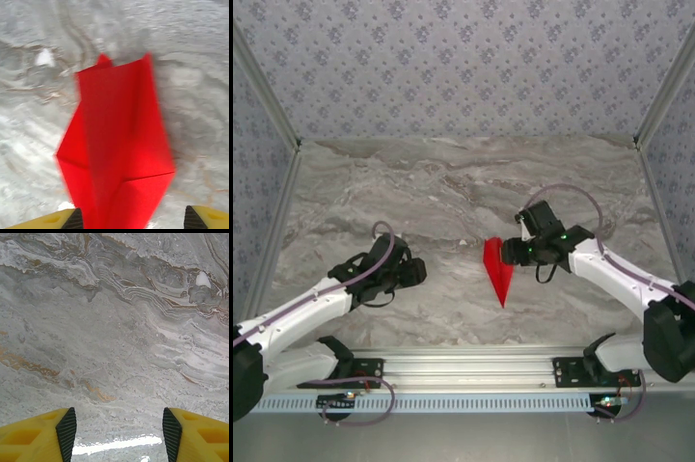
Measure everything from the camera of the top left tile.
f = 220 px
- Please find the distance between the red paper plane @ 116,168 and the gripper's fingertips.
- 0.075 meters
